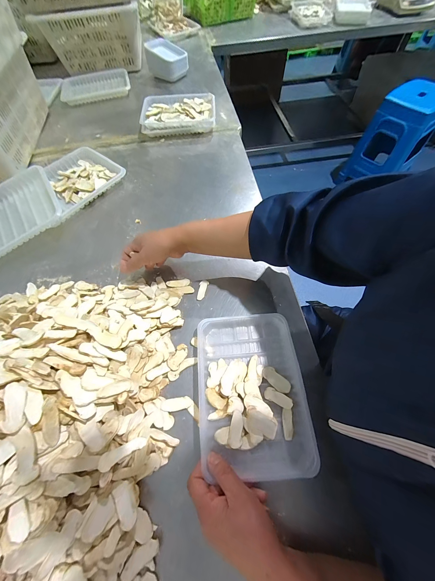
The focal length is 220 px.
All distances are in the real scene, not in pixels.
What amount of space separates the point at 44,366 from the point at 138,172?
0.572 m

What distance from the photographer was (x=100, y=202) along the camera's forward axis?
1.955 ft

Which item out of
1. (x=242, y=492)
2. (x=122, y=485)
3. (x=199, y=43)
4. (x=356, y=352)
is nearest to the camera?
(x=356, y=352)

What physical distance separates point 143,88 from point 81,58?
0.294m

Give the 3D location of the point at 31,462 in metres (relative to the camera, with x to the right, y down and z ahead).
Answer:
(-0.205, 0.189, 0.241)

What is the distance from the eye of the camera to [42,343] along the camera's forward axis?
315 millimetres

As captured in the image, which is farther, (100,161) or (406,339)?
(100,161)

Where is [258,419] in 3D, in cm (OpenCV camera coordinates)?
(6.2, 19.3, 32.8)

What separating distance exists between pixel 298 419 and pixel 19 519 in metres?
0.357

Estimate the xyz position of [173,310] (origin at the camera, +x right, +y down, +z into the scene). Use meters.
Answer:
(-0.086, 0.039, 0.423)

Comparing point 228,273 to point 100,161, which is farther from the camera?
point 100,161

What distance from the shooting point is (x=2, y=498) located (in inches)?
9.16

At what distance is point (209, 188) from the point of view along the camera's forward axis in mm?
596

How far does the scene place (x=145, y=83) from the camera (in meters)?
0.967

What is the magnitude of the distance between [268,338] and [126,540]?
33.5 centimetres

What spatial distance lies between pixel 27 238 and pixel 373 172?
6.328 ft

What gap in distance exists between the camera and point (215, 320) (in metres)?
0.401

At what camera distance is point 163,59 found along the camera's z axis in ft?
2.938

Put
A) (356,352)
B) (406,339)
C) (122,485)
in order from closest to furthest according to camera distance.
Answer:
(406,339) → (356,352) → (122,485)

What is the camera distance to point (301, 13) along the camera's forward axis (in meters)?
1.229

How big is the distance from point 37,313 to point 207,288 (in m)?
0.313

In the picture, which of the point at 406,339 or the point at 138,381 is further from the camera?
the point at 138,381

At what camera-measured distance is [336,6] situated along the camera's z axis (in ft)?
4.012
